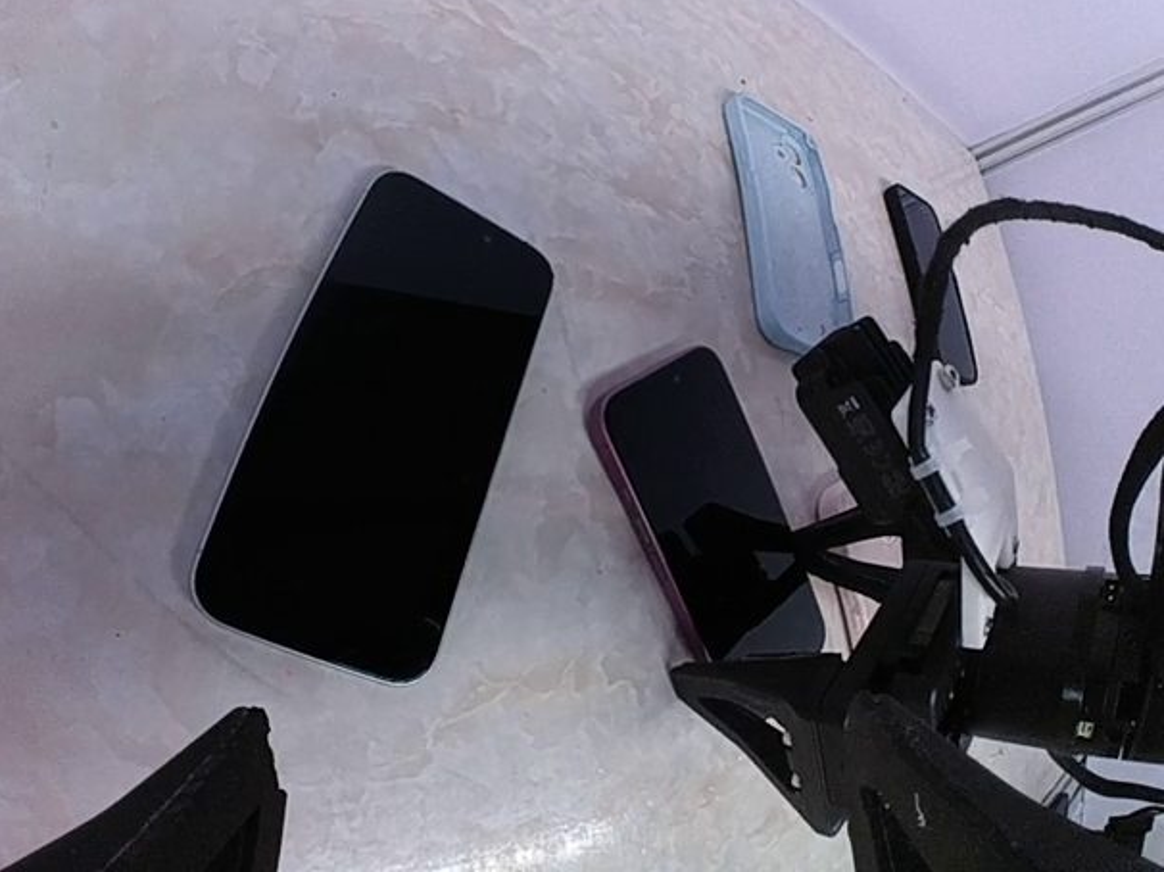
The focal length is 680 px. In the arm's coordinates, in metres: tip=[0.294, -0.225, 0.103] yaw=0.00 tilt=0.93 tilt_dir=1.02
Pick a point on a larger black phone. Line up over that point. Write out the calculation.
Larger black phone: pixel (375, 431)
Spot straight below the gripper: (357, 686)
Gap right in the image: about 0.000 m
Gap up in the image: about 0.070 m
Image right, in the arm's axes = (cos(yaw), sin(yaw)) = (cos(0.00), sin(0.00)) = (1.000, 0.000)
Image up, in the arm's axes = (-sin(yaw), cos(yaw)) = (0.000, 1.000)
Move = gap right * image right + gap up * image up = 0.000 * (1.000, 0.000) + 0.070 * (0.000, 1.000) = (0.000, 0.070) m
Target = tip + move = (0.294, -0.225) + (0.000, 0.070) = (0.294, -0.155) m
Distance to move = sqrt(0.000^2 + 0.070^2) = 0.070 m
Lined up to begin with (within 0.02 m)? 0.070 >= 0.02, so no
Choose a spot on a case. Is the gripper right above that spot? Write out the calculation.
Case: pixel (786, 219)
Spot straight below the gripper: (357, 686)
Gap right in the image: about 0.214 m
Gap up in the image: about 0.216 m
Image right, in the arm's axes = (cos(yaw), sin(yaw)) = (cos(0.00), sin(0.00)) = (1.000, 0.000)
Image up, in the arm's axes = (-sin(yaw), cos(yaw)) = (0.000, 1.000)
Move = gap right * image right + gap up * image up = 0.214 * (1.000, 0.000) + 0.216 * (0.000, 1.000) = (0.214, 0.216) m
Target = tip + move = (0.294, -0.225) + (0.214, 0.216) = (0.508, -0.009) m
Distance to move = sqrt(0.214^2 + 0.216^2) = 0.304 m
Lined up (within 0.02 m)? 0.304 >= 0.02, so no
